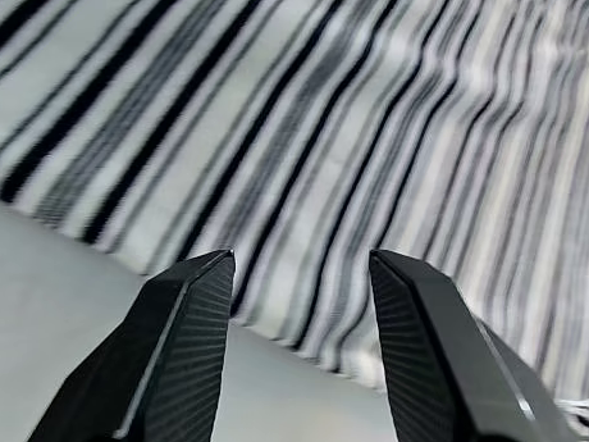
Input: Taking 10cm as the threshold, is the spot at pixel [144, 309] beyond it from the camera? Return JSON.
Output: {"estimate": false}
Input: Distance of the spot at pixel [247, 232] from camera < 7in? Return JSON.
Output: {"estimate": true}
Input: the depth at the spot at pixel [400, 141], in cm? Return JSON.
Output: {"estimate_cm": 15.5}
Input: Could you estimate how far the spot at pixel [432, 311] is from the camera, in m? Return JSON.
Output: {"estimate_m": 0.063}
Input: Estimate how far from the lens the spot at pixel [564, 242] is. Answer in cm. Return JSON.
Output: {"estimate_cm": 18.7}
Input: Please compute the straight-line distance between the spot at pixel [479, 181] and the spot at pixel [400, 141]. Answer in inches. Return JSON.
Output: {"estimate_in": 1.8}
